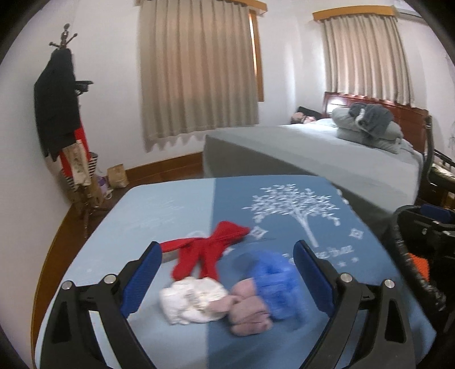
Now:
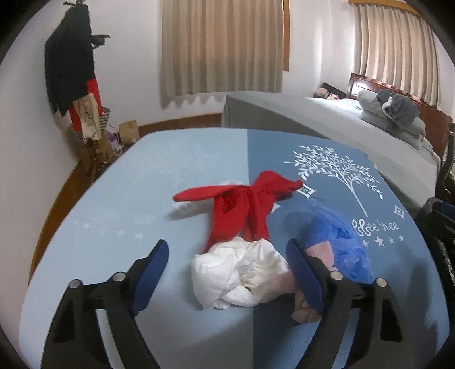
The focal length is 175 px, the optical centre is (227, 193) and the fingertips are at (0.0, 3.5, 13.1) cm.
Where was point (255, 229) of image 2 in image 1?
[205, 270]
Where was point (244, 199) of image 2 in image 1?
[196, 250]
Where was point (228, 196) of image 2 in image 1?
[189, 247]
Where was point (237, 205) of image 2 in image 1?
[191, 254]
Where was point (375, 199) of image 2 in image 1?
[330, 227]
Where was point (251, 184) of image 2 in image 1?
[209, 235]
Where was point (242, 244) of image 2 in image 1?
[190, 281]
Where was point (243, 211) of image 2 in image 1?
[194, 259]
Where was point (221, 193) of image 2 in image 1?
[184, 244]
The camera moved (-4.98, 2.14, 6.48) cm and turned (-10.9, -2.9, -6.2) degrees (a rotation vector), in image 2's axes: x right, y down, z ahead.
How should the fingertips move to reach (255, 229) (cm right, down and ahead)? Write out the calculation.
Same point in image 1: (205, 270)
Lens distortion: too large to triangulate
Depth ≈ 15.1 cm
Right of the camera = (x - centre x) * depth / focal length = (255 - 227) * 15.1 / 175 = 2.4 cm
Down from the camera = (y - centre y) * depth / focal length = (229 - 193) * 15.1 / 175 = 3.1 cm
Offset = (right, down, depth) - fingertips = (2.4, 3.1, 15.1) - (0.0, 3.5, 13.1) = (2.4, -0.4, 2.0) cm
Between the fingers? no
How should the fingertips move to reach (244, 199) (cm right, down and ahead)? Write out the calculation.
Same point in image 1: (196, 250)
Lens distortion: small
Corrected for the turn = (196, 250) rotated by (10.9, 2.9, 6.2) degrees = (202, 212)
Shift in x = 202 - 244 = -42 px
Pixels from centre = 202 - 227 = -25 px
Depth = (focal length * move right - pixels from centre * move ahead) / shift = (175 * (-4.98) - (-25) * 6.48) / (-42) = (-871.5 - (-162)) / (-42) = -709.5 / (-42) = 16.9 cm
Right of the camera = (x - centre x) * depth / focal length = (244 - 227) * 16.9 / 175 = 1.6 cm
Down from the camera = (y - centre y) * depth / focal length = (199 - 193) * 16.9 / 175 = 0.6 cm
Offset = (right, down, depth) - fingertips = (1.6, 0.6, 16.9) - (0.0, 3.5, 13.1) = (1.6, -2.9, 3.8) cm
Between the fingers? no
